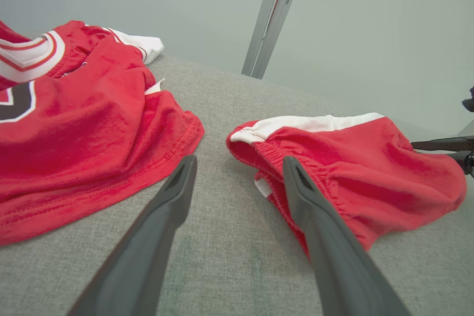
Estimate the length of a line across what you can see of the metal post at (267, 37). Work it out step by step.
Physical size ≈ 7.5 cm
Edges: (253, 32), (276, 40)
Size in the image = sqrt((276 - 253)^2 + (40 - 32)^2) = 24 px
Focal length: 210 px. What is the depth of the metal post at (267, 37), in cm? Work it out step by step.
Distance from the camera = focal length * physical size / size in the image = 210 * 7.5 / 24 = 65.6 cm
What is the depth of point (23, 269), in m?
0.11
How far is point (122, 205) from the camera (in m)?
0.15
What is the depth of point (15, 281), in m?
0.11
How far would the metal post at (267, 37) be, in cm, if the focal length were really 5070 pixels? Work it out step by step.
Distance from the camera = focal length * physical size / size in the image = 5070 * 7.5 / 24 = 1584.4 cm
